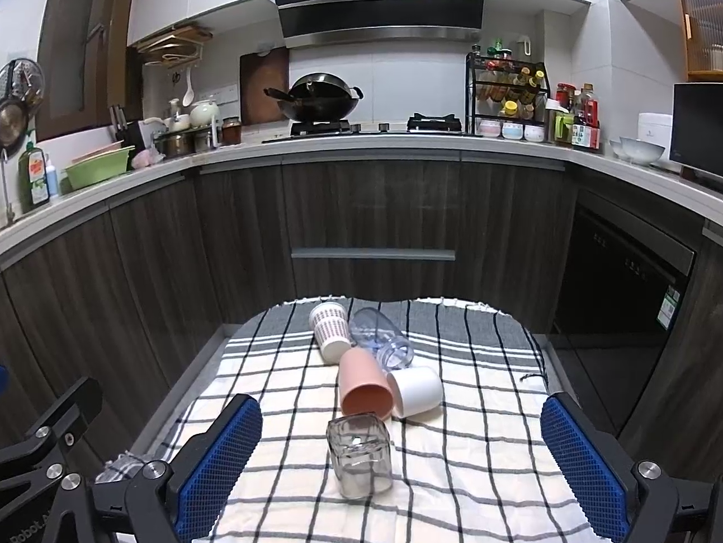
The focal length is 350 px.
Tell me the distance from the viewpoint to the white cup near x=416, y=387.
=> 45.8cm
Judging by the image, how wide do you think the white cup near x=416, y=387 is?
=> 7.0cm
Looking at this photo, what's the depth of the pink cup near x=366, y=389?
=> 45.2cm
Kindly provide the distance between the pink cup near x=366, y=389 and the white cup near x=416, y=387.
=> 6.7cm
